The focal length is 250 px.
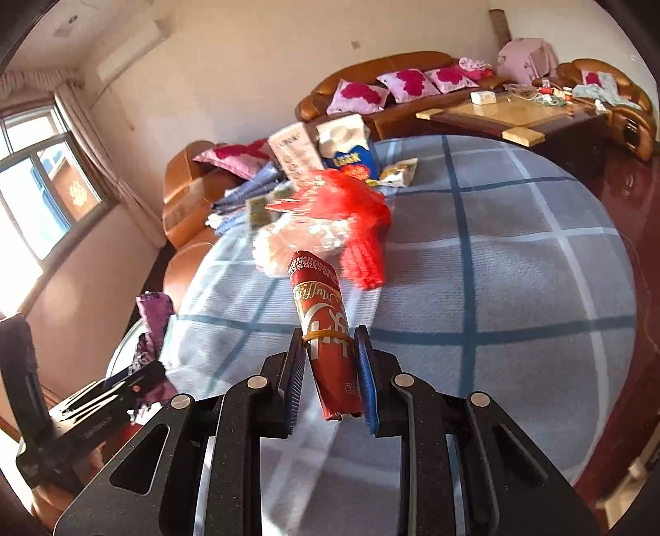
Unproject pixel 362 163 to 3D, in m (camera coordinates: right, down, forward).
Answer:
(0.053, -0.159, 0.352)

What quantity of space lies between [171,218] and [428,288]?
1411 mm

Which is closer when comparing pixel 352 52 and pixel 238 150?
pixel 238 150

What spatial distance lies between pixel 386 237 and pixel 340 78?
97.01 inches

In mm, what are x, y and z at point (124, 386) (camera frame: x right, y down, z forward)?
(-149, 86, 130)

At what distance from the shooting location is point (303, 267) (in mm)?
138

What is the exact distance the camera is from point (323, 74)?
2.095 meters

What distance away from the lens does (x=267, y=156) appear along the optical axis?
1.608 metres

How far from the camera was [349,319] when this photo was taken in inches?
8.54

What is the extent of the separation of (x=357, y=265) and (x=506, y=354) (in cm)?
14.5

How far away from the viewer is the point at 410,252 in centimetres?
24.3

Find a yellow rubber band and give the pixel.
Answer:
(326,335)

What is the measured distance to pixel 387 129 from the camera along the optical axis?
1659 millimetres

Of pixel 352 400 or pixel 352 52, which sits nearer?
pixel 352 400

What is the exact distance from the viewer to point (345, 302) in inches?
9.19

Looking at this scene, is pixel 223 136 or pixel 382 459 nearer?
pixel 382 459

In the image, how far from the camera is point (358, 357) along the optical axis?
9.8 centimetres

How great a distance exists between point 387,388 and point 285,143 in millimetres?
331
